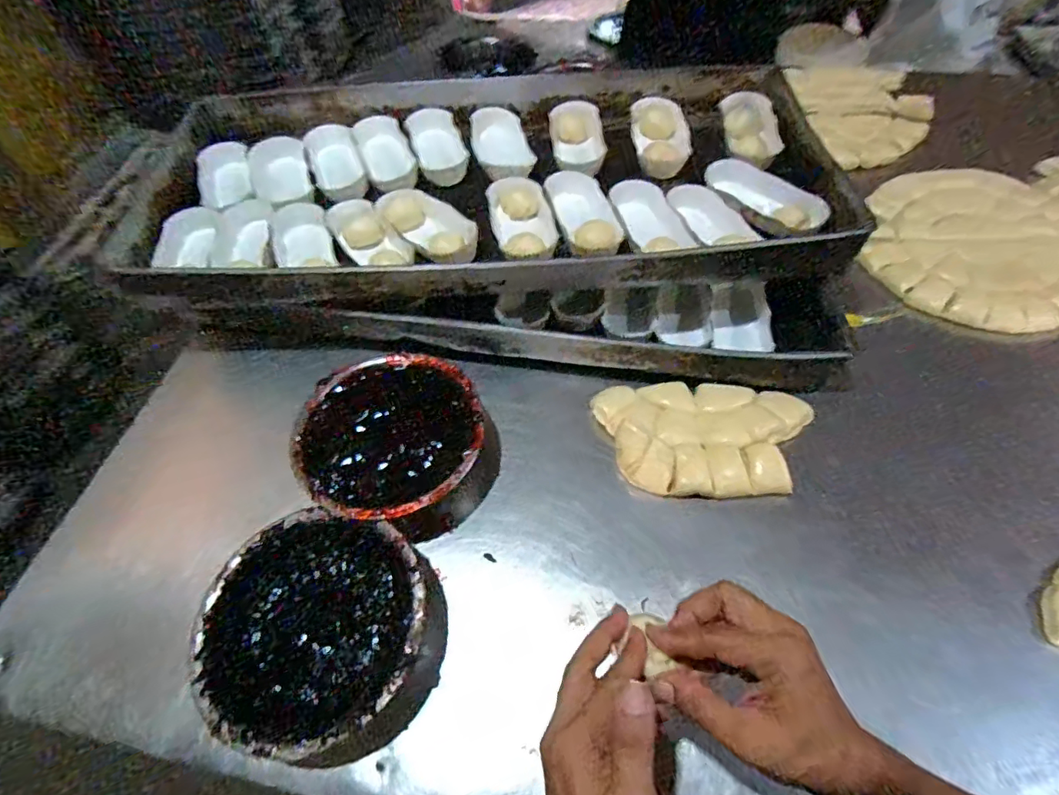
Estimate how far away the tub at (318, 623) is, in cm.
46.3
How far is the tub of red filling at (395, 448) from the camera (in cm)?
55.7
